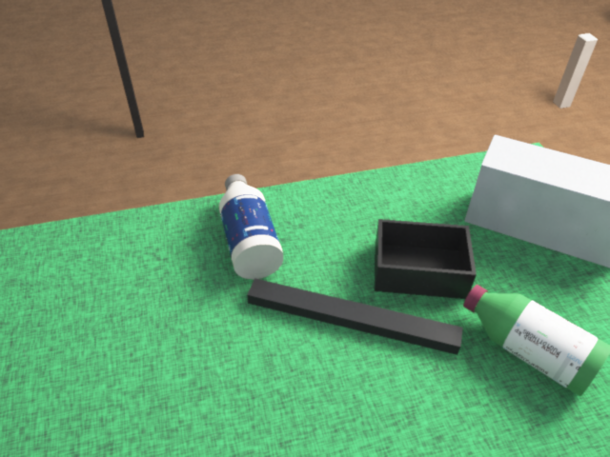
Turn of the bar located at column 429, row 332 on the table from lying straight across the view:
16 deg
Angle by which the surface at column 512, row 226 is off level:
90 deg
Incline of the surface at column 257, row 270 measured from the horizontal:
90 deg
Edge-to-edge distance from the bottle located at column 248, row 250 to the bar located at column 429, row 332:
0.01 m
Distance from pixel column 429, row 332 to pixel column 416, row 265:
0.11 m
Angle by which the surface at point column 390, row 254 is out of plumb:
90 deg
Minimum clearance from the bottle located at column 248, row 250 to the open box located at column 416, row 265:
0.11 m
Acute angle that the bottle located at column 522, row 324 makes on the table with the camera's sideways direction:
42 deg
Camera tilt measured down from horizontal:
45 deg
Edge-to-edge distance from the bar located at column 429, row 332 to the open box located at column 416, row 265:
0.04 m
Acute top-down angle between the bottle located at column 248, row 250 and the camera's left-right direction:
74 deg
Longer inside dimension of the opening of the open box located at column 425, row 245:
0.10 m
